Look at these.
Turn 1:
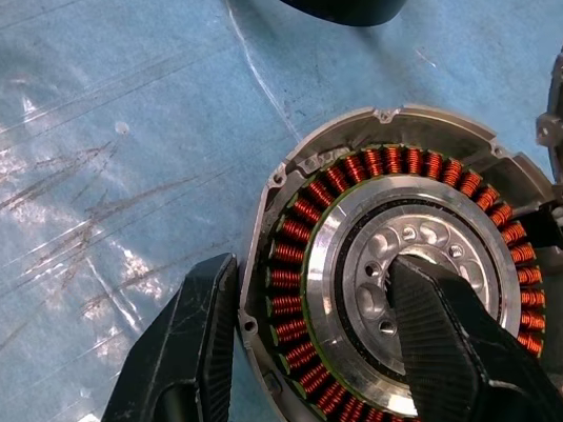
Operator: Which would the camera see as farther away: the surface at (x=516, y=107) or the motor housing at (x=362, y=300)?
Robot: The surface at (x=516, y=107).
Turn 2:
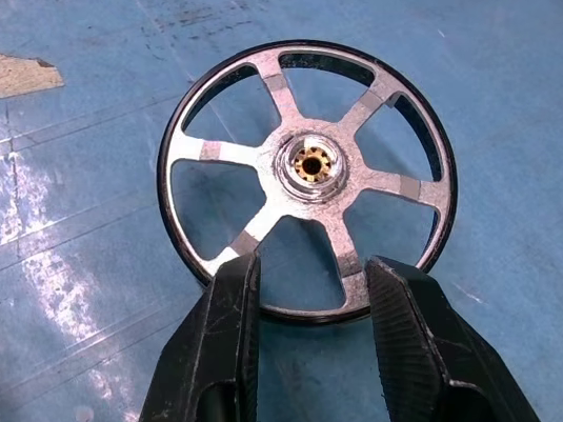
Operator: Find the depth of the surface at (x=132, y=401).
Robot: 102 mm.
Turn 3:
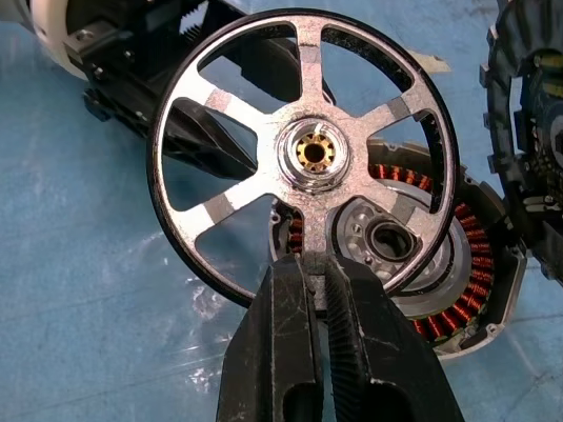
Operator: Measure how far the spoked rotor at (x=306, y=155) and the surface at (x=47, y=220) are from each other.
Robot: 148 mm.
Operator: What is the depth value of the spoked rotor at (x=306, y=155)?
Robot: 99 mm.
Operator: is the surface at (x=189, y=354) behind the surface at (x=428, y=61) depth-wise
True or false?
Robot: False.
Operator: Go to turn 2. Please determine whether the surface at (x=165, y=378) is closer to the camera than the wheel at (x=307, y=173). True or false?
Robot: True.
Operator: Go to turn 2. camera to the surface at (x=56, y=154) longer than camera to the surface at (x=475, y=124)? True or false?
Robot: False.
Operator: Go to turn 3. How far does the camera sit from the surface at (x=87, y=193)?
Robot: 199 mm.
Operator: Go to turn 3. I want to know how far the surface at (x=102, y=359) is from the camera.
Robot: 154 mm.
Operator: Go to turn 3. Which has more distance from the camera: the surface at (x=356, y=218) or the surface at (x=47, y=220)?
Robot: The surface at (x=47, y=220).
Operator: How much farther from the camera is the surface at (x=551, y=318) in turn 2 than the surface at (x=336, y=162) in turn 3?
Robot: 32 mm.
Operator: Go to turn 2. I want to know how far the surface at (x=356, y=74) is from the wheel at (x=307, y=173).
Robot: 35 mm.
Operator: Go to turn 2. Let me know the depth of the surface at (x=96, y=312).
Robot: 112 mm.
